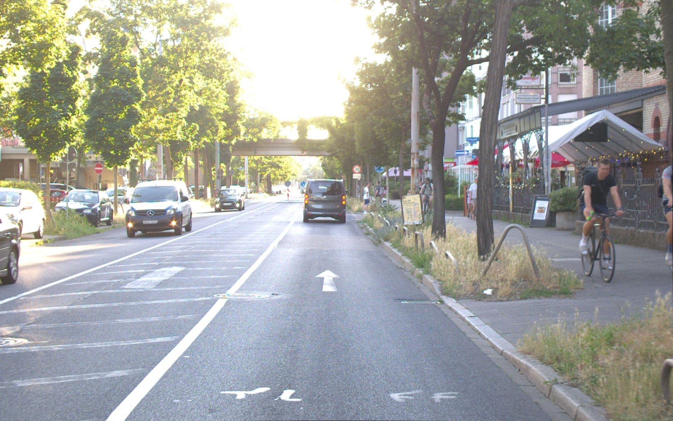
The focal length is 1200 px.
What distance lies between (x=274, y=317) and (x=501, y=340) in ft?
10.6

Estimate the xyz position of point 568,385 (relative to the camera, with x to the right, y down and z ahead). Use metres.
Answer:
(1.74, 1.33, 8.96)

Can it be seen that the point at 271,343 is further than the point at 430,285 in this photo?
No

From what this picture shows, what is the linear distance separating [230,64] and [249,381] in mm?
62134

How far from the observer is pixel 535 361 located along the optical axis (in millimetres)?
10411

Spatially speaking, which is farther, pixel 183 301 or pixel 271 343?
pixel 183 301

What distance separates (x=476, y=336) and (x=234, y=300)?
4.51m

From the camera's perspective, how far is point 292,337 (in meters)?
12.4

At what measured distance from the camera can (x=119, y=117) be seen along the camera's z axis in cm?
5248

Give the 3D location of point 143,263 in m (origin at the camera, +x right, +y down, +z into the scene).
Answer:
(-3.83, 1.15, 24.10)

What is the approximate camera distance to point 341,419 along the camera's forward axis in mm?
7994

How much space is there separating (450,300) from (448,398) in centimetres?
834

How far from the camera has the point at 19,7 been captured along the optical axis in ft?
102

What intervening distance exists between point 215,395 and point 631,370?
10.1 ft

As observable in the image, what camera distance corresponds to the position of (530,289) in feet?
56.7

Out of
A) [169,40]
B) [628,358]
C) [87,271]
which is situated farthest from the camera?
[169,40]

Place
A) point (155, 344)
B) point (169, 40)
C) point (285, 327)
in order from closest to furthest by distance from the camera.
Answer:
point (155, 344), point (285, 327), point (169, 40)

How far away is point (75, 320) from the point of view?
1379cm

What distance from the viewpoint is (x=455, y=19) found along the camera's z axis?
3068cm

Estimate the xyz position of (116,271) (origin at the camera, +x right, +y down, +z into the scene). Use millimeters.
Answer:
(-3997, 1183, 22059)

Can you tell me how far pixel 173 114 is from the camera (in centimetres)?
6428

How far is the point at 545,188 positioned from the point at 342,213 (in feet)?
47.2

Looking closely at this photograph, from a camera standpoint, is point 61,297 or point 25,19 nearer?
point 61,297
